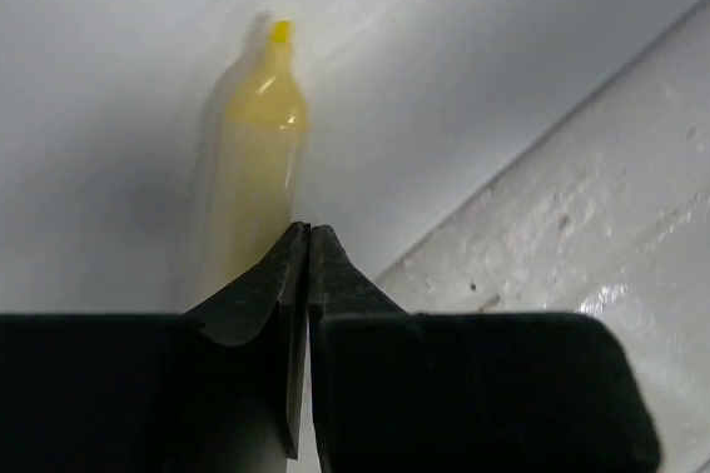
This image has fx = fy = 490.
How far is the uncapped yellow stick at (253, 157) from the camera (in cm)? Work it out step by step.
Actual size ≈ 2.3 cm
Endpoints: (218, 152), (297, 165)
Size in the image = √((297 - 218)² + (165 - 152)²) = 80 px
Distance from the camera = focal length × actual size / size in the image = 490 × 2.3 / 80 = 14.1 cm
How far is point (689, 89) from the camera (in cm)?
20.3
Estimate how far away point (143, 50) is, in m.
0.12
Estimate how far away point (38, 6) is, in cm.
10.9
